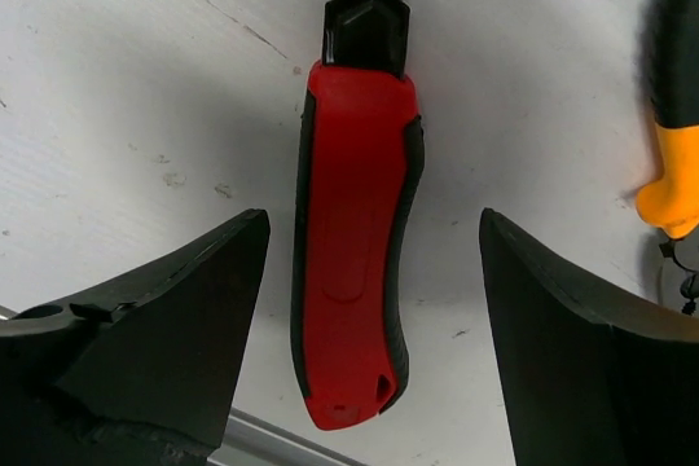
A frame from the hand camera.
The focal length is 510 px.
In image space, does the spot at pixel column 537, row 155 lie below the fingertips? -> No.
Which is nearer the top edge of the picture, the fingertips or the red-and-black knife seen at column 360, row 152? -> The red-and-black knife seen at column 360, row 152.
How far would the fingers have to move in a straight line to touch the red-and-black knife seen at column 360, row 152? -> 1.2 inches.
